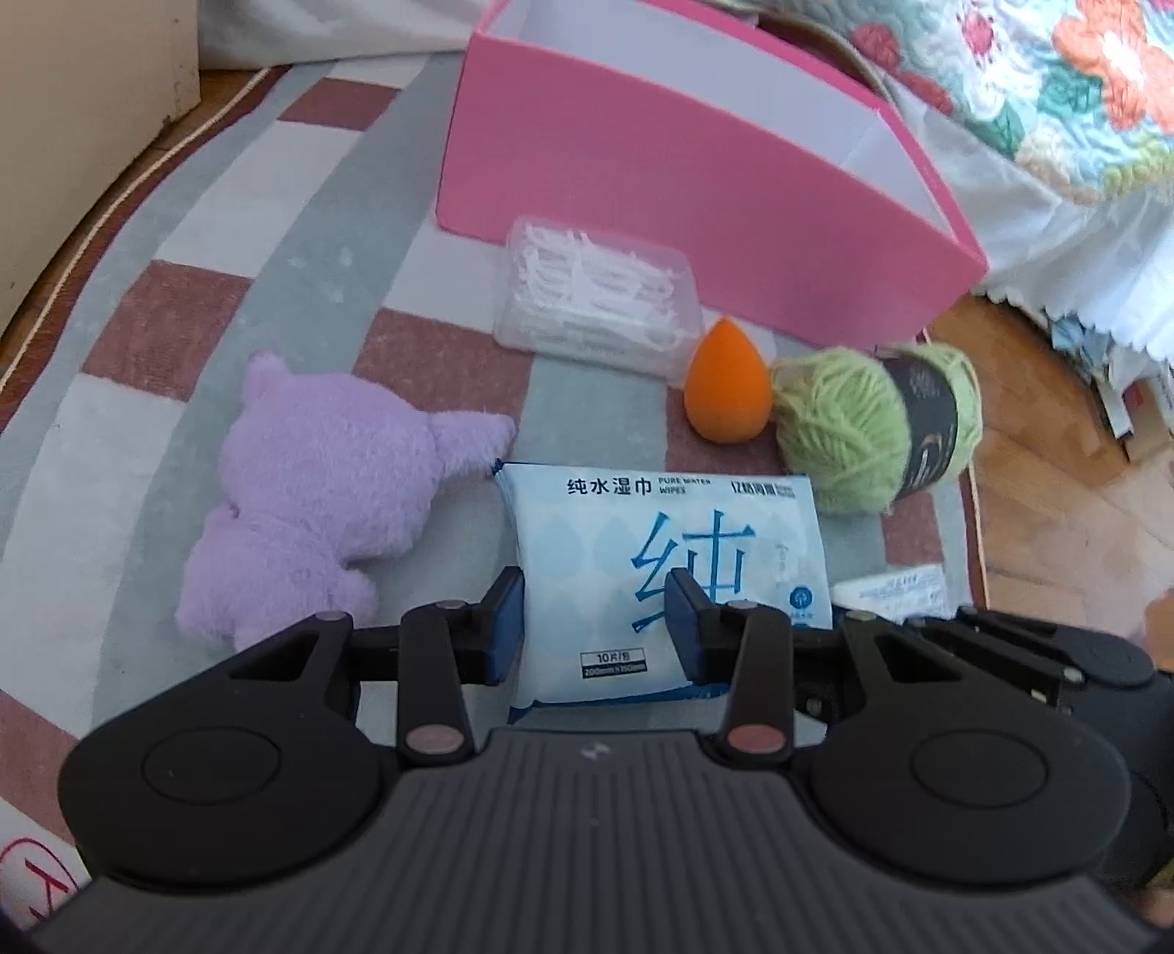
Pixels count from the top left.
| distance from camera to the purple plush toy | 0.144 metres |
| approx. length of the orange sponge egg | 0.055 metres |
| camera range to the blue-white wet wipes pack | 0.163 metres |
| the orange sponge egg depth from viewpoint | 0.220 metres |
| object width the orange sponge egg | 0.038 metres |
